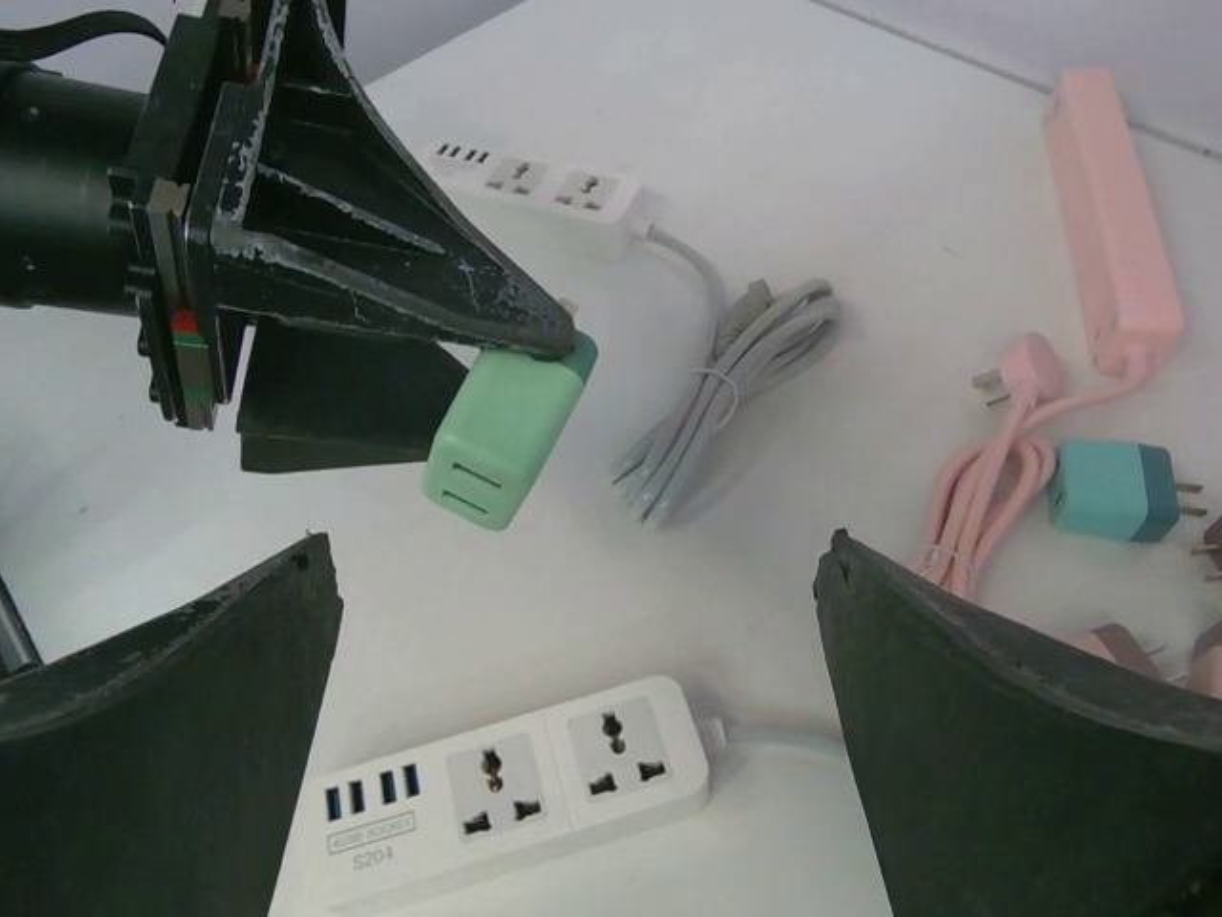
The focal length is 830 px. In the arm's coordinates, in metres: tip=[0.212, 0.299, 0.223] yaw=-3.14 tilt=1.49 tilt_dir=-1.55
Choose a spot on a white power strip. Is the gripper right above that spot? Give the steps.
White power strip: pixel (577, 774)
Going straight down, the gripper lands at: (642, 792)
Offset right in the picture ≈ -0.025 m
Offset up in the picture ≈ 0.007 m
Picture right, in the arm's axes = (cos(yaw), sin(yaw)) = (cos(-3.14), sin(-3.14)) = (-1.000, -0.002)
Picture up, in the arm's axes = (-sin(yaw), cos(yaw)) = (0.002, -1.000)
Move = offset right × picture right + offset up × picture up = -0.025 × (-1.000, -0.002) + 0.007 × (0.002, -1.000) = (0.025, -0.007) m
Goal = tip + move = (0.212, 0.299) + (0.025, -0.007) = (0.237, 0.292) m
Distance to move = √(0.025² + (-0.007)²) = 0.026 m
Lined up (within 0.02 m)? 0.026 ≥ 0.02, so no
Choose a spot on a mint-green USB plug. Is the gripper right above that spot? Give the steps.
Mint-green USB plug: pixel (516, 402)
Going straight down, the gripper lands at: (642, 792)
Offset right in the picture ≈ -0.017 m
Offset up in the picture ≈ 0.049 m
Picture right, in the arm's axes = (cos(yaw), sin(yaw)) = (cos(-3.14), sin(-3.14)) = (-1.000, -0.002)
Picture up, in the arm's axes = (-sin(yaw), cos(yaw)) = (0.002, -1.000)
Move = offset right × picture right + offset up × picture up = -0.017 × (-1.000, -0.002) + 0.049 × (0.002, -1.000) = (0.017, -0.049) m
Goal = tip + move = (0.212, 0.299) + (0.017, -0.049) = (0.229, 0.250) m
Distance to move = √(0.017² + (-0.049)²) = 0.052 m
Lined up (within 0.02 m)? 0.052 ≥ 0.02, so no
